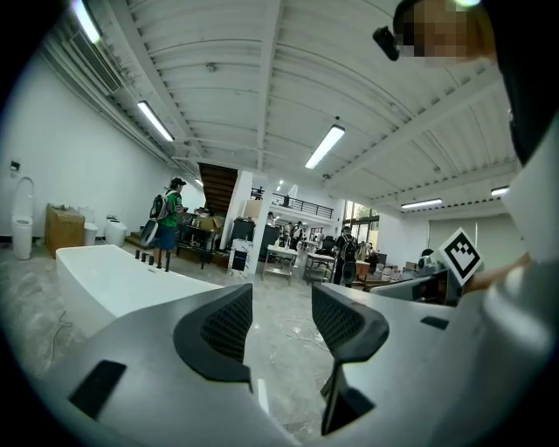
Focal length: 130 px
Query: Tell me by how much pixel (390, 278) is farther from the camera than pixel (218, 230).
Options: 295 centimeters | 102 centimeters | 60 centimeters | 174 centimeters
Result: 60 centimeters
Query: whats closer to the camera pixel (403, 237) or pixel (187, 233)
Options: pixel (403, 237) | pixel (187, 233)
Result: pixel (187, 233)
Query: Tell me which of pixel (238, 230) and pixel (201, 227) is more distant from the lens.
Options: pixel (201, 227) | pixel (238, 230)
Result: pixel (238, 230)
Query: Give an estimate of the distance between pixel (403, 237) and pixel (201, 227).
Options: 686 centimeters | 1017 centimeters
Result: 686 centimeters
Query: In this photo, does pixel (271, 260) lie less than 800 centimeters from the point the shot was taken from?
Options: No | Yes
Result: Yes
Query: If you stretched a string from pixel (390, 278) straight to pixel (238, 230), how long would it be?
Options: 2572 centimeters | 923 centimeters | 553 centimeters | 1541 centimeters
Result: 553 centimeters
Query: How far is pixel (271, 260) located from pixel (187, 233)?
Options: 243 centimeters | 521 centimeters | 356 centimeters
Result: 243 centimeters
